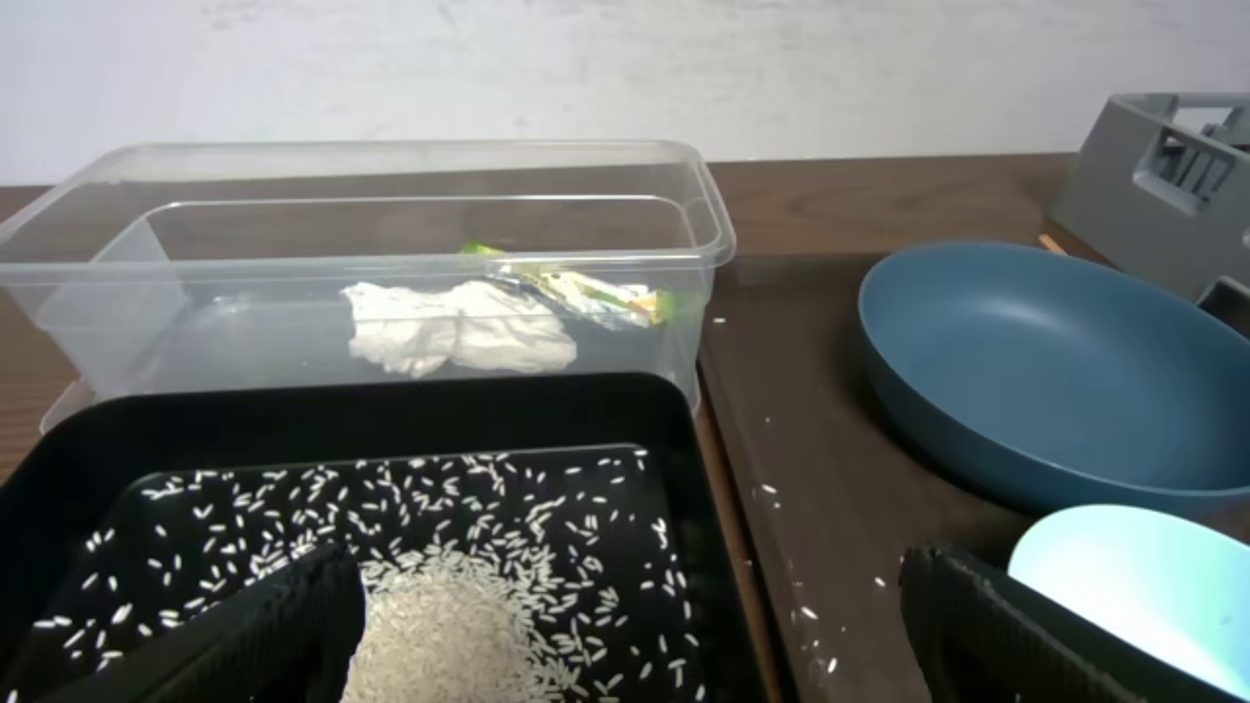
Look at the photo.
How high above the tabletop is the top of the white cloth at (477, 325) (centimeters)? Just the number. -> 8.1
